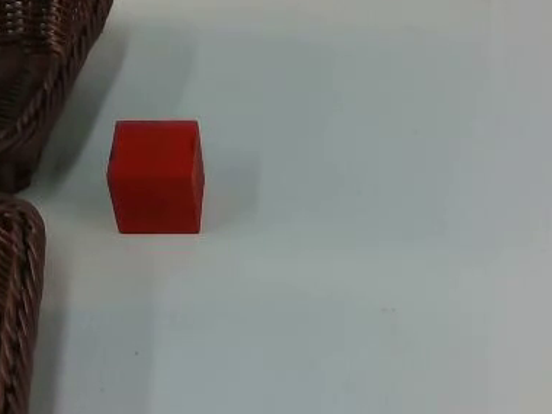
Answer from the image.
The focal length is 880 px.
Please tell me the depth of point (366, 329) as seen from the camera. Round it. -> 0.48 m.
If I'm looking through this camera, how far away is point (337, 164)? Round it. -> 0.57 m.
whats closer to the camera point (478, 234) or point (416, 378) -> Point (416, 378).
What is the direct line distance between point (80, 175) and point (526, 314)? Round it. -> 0.28 m.
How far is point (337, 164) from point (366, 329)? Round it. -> 0.13 m.
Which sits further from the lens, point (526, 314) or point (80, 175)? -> Point (80, 175).
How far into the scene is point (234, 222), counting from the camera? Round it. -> 0.53 m.
